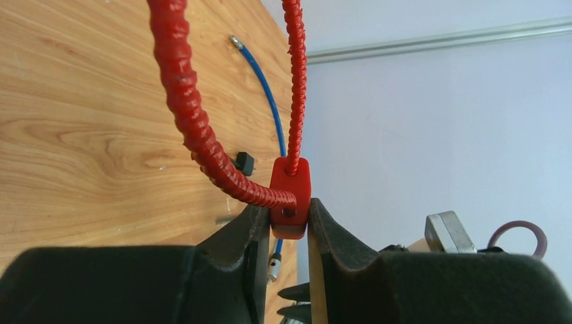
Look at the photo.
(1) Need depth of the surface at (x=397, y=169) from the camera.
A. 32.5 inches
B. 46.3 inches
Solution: A
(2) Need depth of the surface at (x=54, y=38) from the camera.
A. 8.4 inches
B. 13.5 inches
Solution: A
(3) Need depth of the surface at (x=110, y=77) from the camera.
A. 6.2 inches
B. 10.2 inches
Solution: B
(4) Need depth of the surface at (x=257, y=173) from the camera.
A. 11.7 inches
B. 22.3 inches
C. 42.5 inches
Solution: B
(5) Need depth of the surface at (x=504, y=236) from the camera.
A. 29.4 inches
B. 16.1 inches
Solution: A
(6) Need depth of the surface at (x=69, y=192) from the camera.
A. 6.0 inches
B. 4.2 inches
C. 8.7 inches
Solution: C
